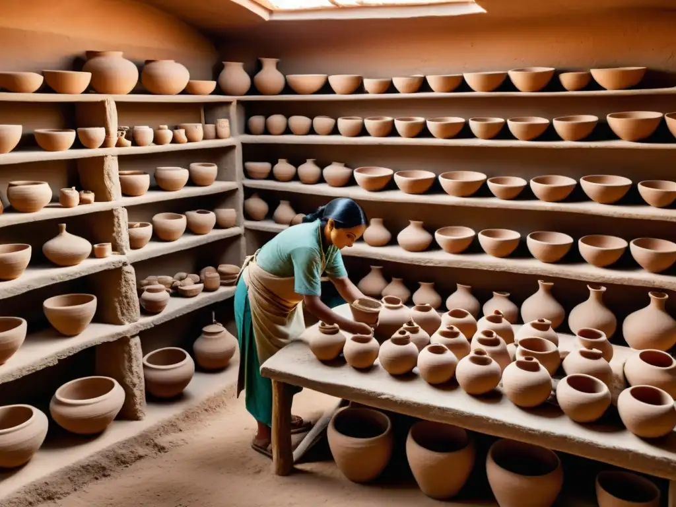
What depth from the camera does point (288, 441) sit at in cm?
329

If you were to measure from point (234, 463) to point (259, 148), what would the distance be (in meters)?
2.66

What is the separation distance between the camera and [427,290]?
4.20 meters

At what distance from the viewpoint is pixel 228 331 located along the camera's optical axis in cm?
504

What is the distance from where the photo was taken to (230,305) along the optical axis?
4.96 metres

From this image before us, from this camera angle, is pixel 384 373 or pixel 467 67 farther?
pixel 467 67

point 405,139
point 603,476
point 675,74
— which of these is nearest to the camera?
point 603,476

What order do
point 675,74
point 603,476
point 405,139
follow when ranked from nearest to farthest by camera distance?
point 603,476 → point 675,74 → point 405,139

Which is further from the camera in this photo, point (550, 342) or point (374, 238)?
point (374, 238)

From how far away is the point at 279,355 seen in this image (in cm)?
316

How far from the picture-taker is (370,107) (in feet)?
14.6

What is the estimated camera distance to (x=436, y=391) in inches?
109

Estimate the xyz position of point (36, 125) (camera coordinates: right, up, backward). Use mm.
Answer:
(-1830, 780, -3549)

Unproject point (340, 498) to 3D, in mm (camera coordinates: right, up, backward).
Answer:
(12, -1296, -3098)

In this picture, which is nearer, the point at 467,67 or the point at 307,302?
the point at 307,302

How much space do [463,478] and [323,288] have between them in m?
2.13

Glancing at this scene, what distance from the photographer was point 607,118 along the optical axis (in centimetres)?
357

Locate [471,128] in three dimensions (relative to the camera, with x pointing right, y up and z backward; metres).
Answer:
(0.89, 0.83, -3.87)

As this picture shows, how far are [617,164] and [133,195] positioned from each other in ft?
10.4

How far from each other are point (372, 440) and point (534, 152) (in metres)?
2.23

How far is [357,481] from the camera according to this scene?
126 inches

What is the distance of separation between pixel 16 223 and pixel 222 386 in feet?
5.81

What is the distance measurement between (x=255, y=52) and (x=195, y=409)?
111 inches
